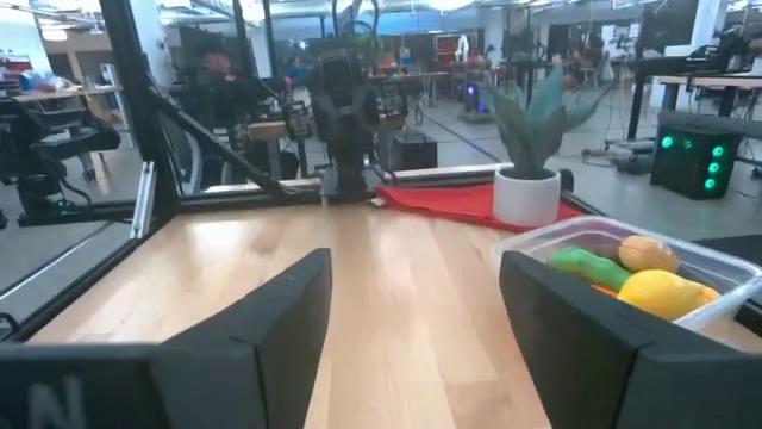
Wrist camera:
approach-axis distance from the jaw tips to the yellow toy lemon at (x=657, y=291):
184 mm.
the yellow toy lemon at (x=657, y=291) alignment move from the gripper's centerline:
Right: 224 mm, down: 121 mm.
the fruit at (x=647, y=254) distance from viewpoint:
359 mm.
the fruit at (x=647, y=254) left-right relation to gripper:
Right.
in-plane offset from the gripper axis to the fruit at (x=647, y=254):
Right: 239 mm, down: 108 mm.
